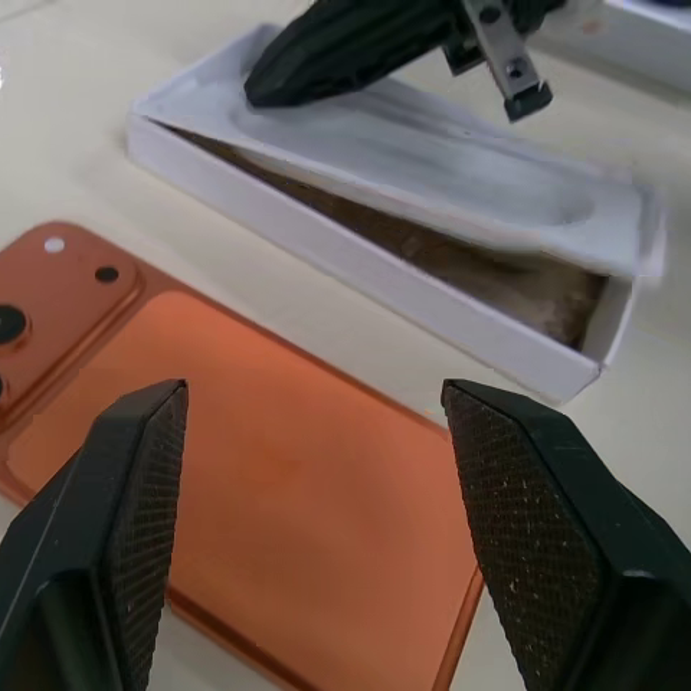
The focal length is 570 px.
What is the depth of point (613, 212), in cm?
19.0
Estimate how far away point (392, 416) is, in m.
0.153
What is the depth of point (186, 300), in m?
0.169
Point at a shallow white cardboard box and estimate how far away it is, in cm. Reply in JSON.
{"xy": [377, 265], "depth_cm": 18.7}
